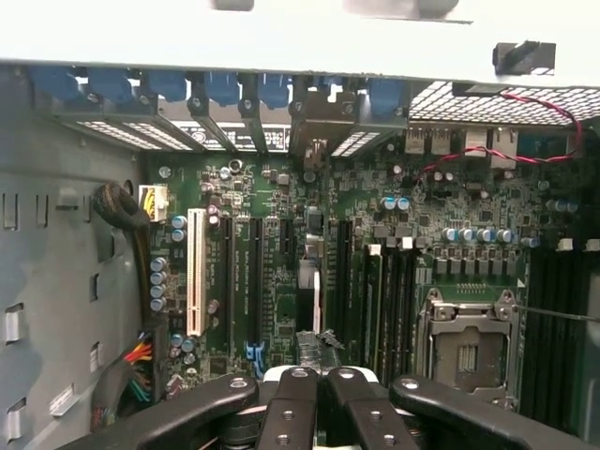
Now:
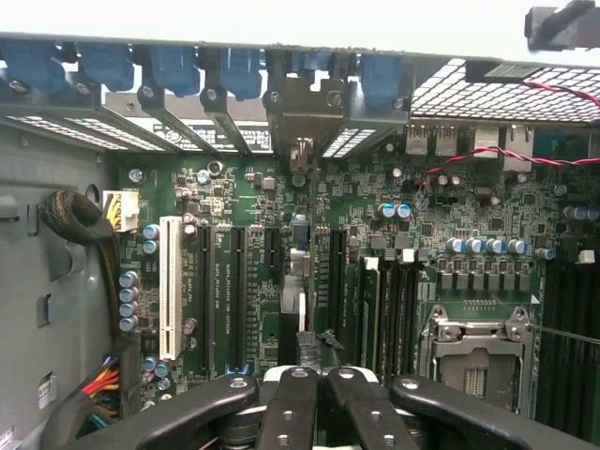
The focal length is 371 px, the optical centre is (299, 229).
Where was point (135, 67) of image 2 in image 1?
[187, 82]
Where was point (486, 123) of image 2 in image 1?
[475, 126]
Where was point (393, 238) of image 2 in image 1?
[394, 228]
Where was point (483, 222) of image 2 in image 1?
[474, 214]
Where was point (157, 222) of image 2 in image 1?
[184, 214]
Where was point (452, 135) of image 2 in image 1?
[446, 136]
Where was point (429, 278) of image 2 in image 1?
[426, 264]
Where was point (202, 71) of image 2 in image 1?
[241, 85]
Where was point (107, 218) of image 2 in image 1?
[144, 209]
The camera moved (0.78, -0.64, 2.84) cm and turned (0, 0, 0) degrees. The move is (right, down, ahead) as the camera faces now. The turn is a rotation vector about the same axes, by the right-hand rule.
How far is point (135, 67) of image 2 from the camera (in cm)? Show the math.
In image 1: (187, 82)
Lens distortion: small
With the camera's turn undone = (187, 82) rotated by (0, 0, 0) degrees = (187, 82)
Parallax in x = 187 - 135 = 52 px
Pixels from centre = 187 - 299 = -112 px
Depth = (focal length · move right - pixels from centre · move ahead) / parallax = (371 · 0.78 - (-112) · 2.84) / 52 = (289.38 - (-318.08)) / 52 = 607.46 / 52 = 11.7 cm
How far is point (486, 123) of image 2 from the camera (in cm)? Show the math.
In image 1: (475, 126)
Lens distortion: small
With the camera's turn undone = (475, 126) rotated by (0, 0, 0) degrees = (475, 126)
Parallax in x = 475 - 486 = -11 px
Pixels from centre = 475 - 299 = 176 px
Depth = (focal length · move right - pixels from centre · move ahead) / parallax = (371 · 0.78 - 176 · 2.84) / (-11) = (289.38 - 499.84) / (-11) = -210.46 / (-11) = 19.1 cm
